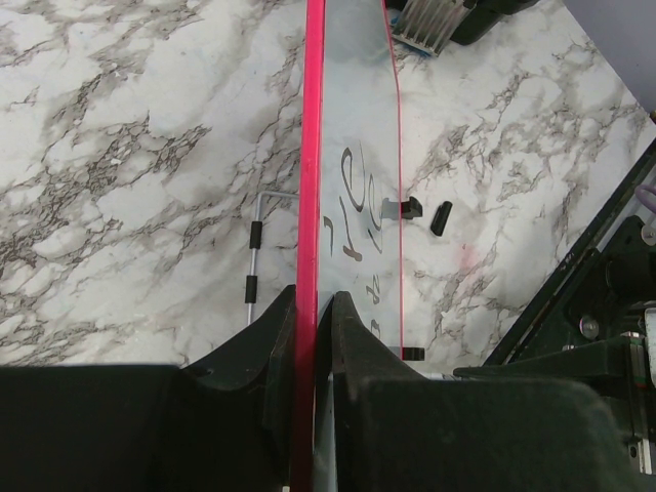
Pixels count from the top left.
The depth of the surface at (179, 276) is 35.8 cm.
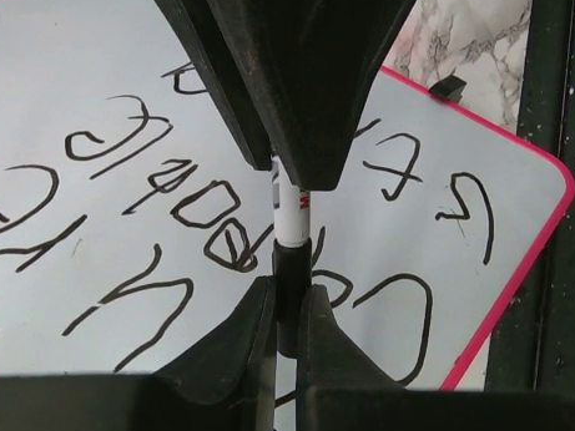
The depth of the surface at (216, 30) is 10.2 cm.
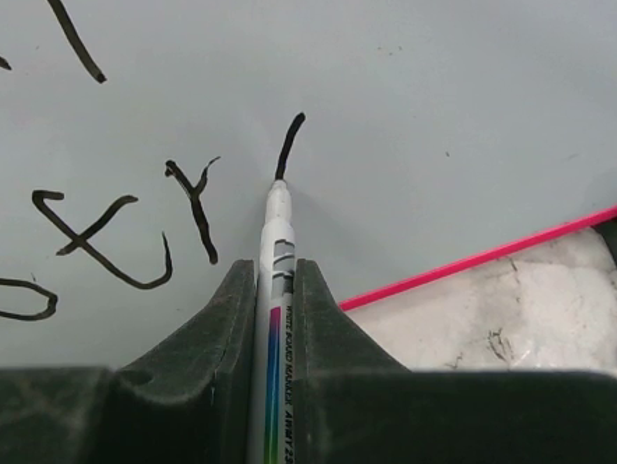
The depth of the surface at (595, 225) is 24.3 cm.
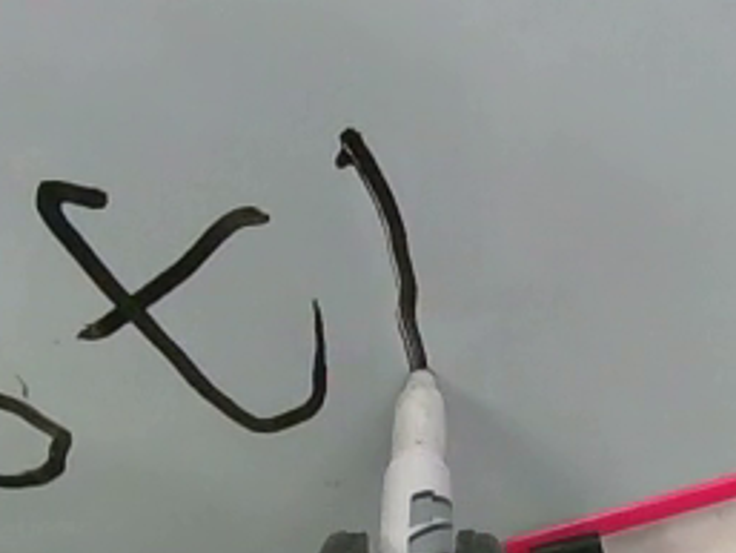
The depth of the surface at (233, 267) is 17.9 cm.
